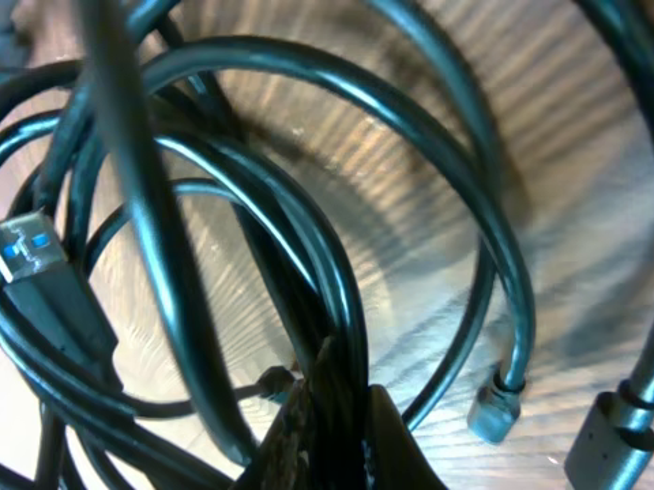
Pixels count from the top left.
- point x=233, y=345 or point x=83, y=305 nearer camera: point x=83, y=305
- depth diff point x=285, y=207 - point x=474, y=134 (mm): 27
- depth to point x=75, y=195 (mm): 115
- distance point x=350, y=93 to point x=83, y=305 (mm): 93
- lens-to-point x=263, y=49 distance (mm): 73
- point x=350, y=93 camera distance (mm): 69
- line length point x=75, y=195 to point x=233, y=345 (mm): 141
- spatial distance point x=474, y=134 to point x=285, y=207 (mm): 43
